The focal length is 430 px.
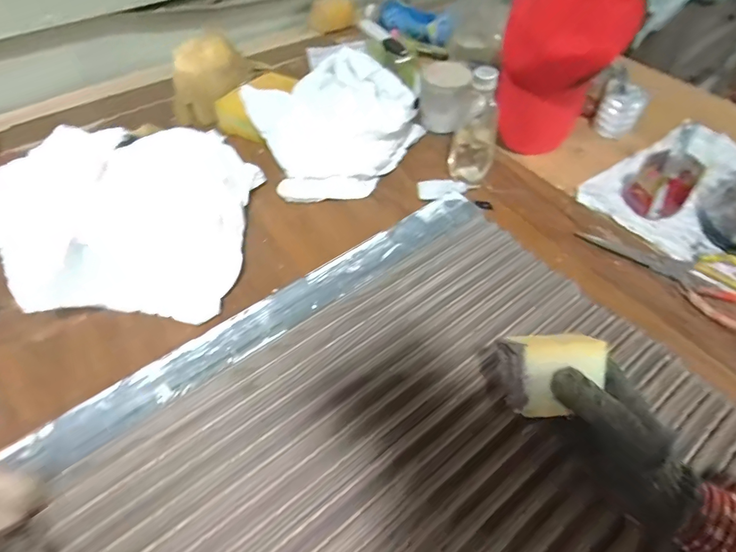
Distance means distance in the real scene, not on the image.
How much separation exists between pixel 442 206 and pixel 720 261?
376mm

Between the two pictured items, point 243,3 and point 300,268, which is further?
point 243,3

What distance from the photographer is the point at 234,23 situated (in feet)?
3.421

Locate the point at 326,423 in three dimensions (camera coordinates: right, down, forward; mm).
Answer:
(-38, 135, 390)

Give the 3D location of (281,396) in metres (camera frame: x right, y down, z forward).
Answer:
(-0.084, 0.117, 0.413)

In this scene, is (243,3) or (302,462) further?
(243,3)

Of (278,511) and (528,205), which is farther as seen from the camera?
(528,205)

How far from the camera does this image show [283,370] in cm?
42.9

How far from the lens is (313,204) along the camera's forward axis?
2.093ft

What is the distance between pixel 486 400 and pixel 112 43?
3.637ft

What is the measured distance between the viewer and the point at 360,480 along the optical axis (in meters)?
0.362

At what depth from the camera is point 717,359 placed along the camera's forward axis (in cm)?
48.2

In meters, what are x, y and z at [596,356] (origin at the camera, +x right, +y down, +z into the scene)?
(0.178, 0.062, 0.332)

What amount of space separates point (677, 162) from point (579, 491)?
50.5cm

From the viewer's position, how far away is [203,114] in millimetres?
774

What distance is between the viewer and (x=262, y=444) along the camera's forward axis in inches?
15.21

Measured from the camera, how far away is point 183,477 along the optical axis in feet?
1.203

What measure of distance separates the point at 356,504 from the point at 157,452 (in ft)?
0.602

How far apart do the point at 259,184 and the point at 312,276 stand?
21.5cm

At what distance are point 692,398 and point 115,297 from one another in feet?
2.087

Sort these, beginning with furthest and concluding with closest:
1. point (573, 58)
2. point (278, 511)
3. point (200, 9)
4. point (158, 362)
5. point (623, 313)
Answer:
1. point (200, 9)
2. point (573, 58)
3. point (623, 313)
4. point (158, 362)
5. point (278, 511)

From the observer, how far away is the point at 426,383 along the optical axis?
42.1cm

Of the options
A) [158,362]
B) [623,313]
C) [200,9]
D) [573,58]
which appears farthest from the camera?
[200,9]
